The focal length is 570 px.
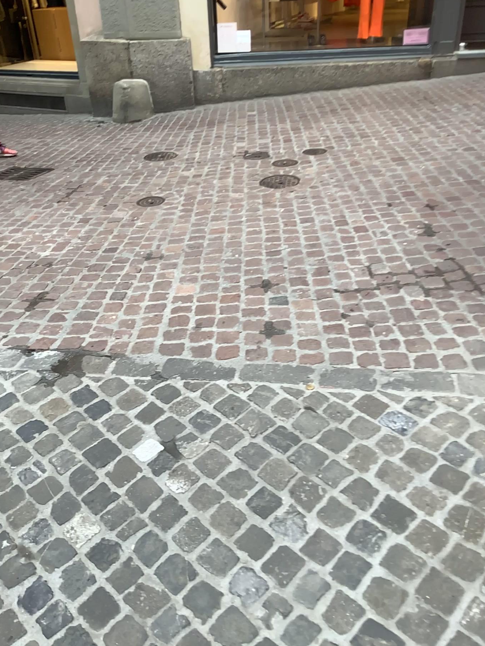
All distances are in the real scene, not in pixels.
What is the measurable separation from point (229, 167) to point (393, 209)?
5.17ft

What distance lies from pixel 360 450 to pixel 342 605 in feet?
1.64

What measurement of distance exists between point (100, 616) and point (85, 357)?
1119 mm

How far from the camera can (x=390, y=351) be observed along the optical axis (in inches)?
86.4

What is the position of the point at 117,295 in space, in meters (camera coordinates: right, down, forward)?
(-0.61, -0.13, 2.77)

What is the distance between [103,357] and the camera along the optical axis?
7.63 ft

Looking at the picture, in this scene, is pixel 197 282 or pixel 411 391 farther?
pixel 197 282

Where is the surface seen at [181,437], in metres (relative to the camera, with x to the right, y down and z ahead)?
(-0.20, 0.38, 1.91)

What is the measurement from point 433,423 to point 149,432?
0.94m

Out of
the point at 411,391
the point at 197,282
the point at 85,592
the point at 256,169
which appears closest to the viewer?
the point at 85,592

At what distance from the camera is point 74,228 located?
3.64 meters

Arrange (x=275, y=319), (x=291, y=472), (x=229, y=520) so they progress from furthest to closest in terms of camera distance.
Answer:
1. (x=275, y=319)
2. (x=291, y=472)
3. (x=229, y=520)

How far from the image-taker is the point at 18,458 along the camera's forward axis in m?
1.89

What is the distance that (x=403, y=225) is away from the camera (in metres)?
3.21

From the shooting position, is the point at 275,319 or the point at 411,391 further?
the point at 275,319

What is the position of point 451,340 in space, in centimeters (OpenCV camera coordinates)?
(81, 7, 221)

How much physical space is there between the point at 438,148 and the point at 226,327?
2901 mm

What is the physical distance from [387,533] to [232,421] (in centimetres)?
63

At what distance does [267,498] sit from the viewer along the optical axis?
1.67m

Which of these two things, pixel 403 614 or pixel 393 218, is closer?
pixel 403 614

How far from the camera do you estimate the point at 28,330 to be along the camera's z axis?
2549 mm

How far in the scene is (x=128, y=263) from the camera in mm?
3087

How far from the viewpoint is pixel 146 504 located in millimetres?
1700
